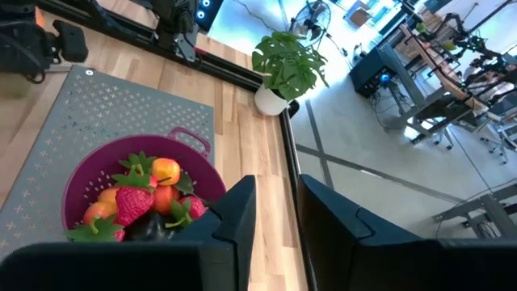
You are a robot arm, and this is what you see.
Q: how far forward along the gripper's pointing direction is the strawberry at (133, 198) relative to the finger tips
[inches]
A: 4.2 inches.
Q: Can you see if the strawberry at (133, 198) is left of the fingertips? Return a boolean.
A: True
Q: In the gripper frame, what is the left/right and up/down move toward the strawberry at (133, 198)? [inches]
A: Left: 4.8 inches, then down: 2.9 inches.
